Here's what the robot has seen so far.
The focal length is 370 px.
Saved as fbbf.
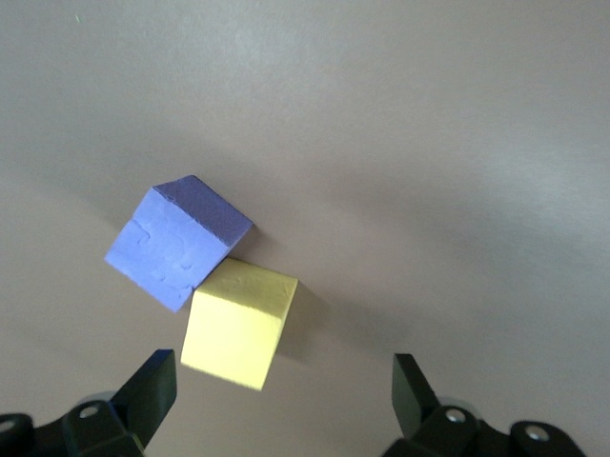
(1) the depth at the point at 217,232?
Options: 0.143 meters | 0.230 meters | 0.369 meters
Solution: 0.230 meters
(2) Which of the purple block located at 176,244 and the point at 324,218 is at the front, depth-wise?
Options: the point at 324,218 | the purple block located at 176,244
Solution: the purple block located at 176,244
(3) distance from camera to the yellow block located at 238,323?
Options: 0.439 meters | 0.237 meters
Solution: 0.237 meters
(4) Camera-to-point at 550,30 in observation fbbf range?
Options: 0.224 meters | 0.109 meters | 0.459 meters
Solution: 0.224 meters
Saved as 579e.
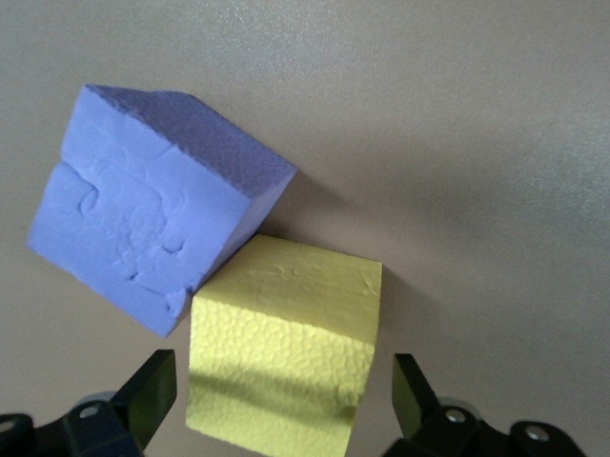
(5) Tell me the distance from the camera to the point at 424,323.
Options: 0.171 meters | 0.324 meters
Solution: 0.171 meters
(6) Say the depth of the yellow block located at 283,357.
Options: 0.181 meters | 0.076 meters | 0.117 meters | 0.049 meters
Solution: 0.117 meters
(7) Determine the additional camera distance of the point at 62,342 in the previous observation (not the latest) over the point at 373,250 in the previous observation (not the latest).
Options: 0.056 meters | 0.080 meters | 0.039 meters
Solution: 0.056 meters
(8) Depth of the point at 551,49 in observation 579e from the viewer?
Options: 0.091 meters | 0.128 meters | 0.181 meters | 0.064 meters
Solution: 0.128 meters
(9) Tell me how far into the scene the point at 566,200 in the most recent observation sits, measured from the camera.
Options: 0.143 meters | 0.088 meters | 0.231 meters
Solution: 0.143 meters
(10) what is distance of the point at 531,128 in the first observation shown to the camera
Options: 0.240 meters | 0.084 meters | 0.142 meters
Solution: 0.240 meters
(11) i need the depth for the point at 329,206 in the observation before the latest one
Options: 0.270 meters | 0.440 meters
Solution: 0.270 meters
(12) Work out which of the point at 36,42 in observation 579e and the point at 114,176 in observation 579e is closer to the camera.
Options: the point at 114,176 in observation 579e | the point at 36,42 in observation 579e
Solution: the point at 114,176 in observation 579e
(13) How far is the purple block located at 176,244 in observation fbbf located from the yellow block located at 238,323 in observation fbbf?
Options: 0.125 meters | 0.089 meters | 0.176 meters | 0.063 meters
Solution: 0.063 meters
